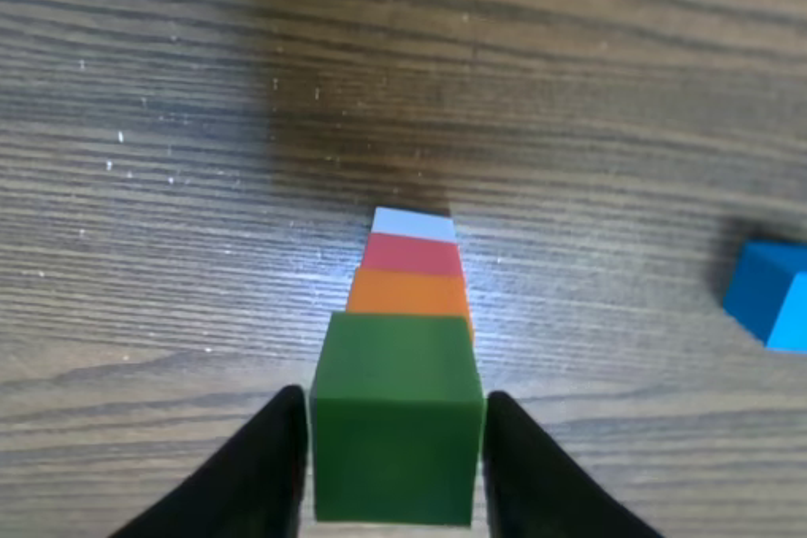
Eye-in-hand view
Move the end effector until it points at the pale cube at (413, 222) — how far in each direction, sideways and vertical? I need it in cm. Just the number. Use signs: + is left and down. [-0.5, -0.6]
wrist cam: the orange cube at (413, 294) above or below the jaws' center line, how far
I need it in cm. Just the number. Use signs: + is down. -1.2
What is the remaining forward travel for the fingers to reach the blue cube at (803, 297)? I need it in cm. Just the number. 5.8
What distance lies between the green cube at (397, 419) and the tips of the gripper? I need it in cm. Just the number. 1.9
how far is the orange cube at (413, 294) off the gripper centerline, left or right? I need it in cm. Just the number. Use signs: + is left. -0.4
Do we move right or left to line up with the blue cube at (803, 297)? right
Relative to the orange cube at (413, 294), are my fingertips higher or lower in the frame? lower
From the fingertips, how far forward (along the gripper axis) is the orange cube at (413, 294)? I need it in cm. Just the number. 2.5
